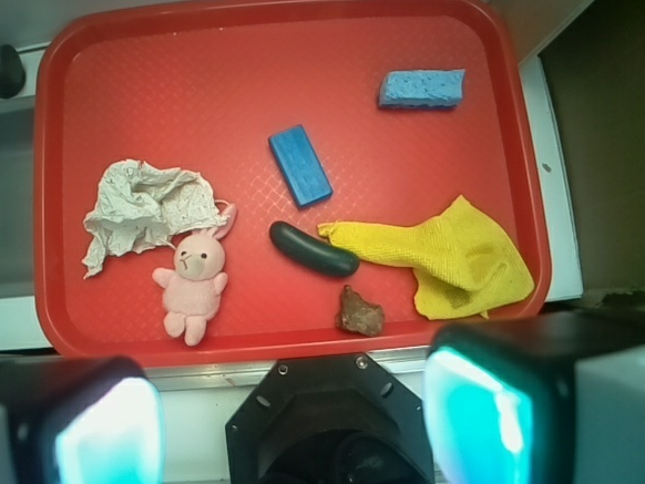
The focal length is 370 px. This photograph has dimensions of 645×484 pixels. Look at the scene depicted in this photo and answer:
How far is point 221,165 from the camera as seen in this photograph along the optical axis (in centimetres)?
29.1

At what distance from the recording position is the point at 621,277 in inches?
10.97

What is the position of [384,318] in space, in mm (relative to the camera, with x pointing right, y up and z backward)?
(46, -58, -277)

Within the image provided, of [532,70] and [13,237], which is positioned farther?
[532,70]

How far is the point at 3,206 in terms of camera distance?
27.4cm

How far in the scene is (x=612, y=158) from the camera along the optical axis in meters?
0.278

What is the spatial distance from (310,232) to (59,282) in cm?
20.4

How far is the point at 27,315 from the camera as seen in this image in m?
0.267

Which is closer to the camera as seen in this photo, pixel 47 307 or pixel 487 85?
pixel 47 307

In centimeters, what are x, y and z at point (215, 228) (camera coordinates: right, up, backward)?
(-8.0, 1.0, -27.1)

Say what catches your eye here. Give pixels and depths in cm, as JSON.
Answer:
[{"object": "tray", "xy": [183, 76], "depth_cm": 29.8}, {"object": "blue block", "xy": [299, 165], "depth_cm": 28.0}]

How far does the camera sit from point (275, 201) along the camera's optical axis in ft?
0.956

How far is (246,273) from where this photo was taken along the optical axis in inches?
11.14

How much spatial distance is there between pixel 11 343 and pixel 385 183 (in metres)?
0.332

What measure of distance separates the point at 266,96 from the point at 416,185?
0.471 ft

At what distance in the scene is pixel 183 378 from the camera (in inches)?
10.66

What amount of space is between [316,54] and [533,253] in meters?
0.244
